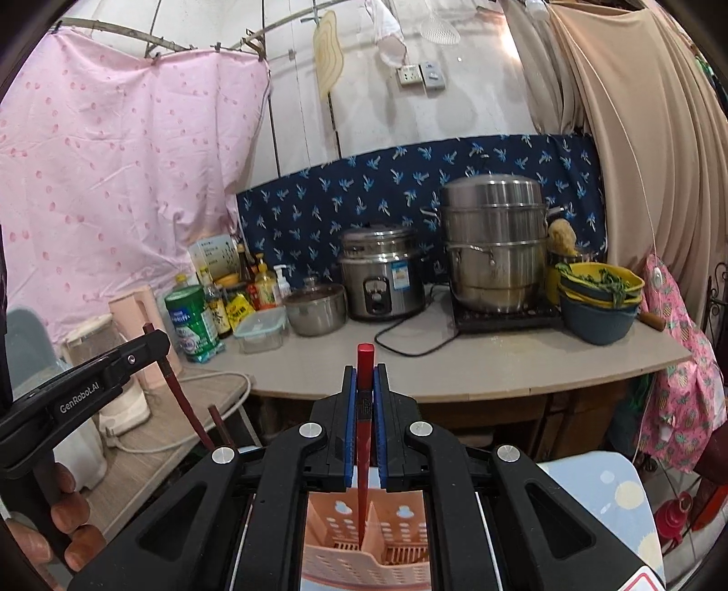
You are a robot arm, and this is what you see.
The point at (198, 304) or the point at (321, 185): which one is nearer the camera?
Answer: the point at (198, 304)
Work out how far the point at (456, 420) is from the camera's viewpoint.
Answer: roughly 599 millimeters
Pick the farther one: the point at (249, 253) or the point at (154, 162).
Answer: the point at (249, 253)
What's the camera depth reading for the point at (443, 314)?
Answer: roughly 805 millimeters
